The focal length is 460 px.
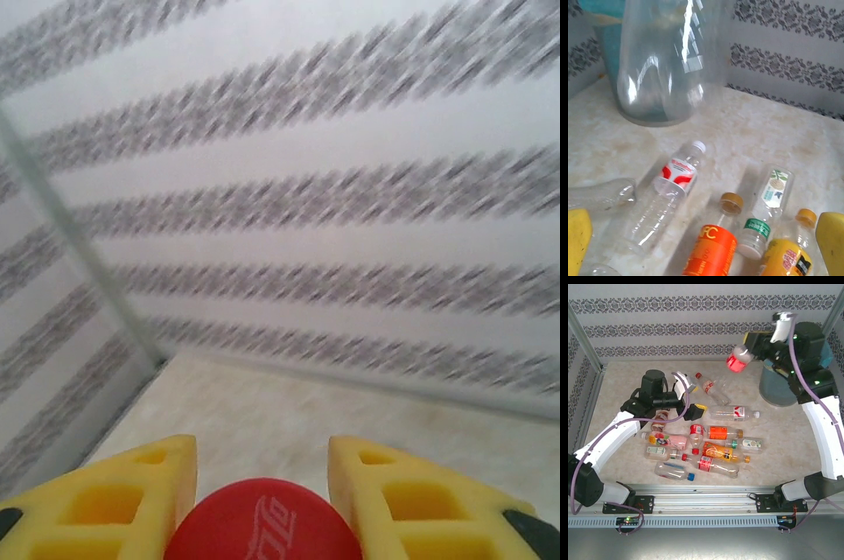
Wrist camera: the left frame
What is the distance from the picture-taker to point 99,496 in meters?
0.069

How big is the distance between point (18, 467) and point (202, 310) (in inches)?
16.81

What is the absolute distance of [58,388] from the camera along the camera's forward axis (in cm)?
84.6

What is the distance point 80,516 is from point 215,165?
577 millimetres

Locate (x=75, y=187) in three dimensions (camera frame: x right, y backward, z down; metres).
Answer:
(-0.355, -0.780, -0.161)

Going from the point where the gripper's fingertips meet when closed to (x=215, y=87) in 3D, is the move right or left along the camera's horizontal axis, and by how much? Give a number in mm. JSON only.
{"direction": "left", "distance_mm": 73}

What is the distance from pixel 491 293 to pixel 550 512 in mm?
253

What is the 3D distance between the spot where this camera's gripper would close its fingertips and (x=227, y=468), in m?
0.672

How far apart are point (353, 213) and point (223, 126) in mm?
192

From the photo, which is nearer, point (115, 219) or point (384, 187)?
point (384, 187)

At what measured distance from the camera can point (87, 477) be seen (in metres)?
0.071

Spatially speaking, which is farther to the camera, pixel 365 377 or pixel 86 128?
pixel 365 377

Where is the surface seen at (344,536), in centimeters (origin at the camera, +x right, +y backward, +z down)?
(1.0, -6.9, 3.9)

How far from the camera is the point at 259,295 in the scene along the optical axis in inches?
29.11

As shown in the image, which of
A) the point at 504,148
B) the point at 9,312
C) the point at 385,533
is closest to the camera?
the point at 385,533

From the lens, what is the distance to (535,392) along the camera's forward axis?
60.3cm

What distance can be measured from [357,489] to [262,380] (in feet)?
2.579

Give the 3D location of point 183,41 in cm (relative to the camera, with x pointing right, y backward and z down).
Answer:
(-10.9, -51.3, -26.9)

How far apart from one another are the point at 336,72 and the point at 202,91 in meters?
0.172

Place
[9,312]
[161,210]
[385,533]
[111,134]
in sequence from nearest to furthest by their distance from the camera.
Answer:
[385,533] → [111,134] → [161,210] → [9,312]

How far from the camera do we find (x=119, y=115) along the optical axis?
629 mm

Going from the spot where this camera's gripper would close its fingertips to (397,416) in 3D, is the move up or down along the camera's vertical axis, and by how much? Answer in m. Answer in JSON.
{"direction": "down", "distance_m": 0.166}

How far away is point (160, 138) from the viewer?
622mm

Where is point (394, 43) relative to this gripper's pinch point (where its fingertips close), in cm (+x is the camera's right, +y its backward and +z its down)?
(10.8, -32.9, -25.1)

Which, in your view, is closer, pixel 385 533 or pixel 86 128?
pixel 385 533

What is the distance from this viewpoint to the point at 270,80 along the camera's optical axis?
0.499 meters

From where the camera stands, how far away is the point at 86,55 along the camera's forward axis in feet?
1.927
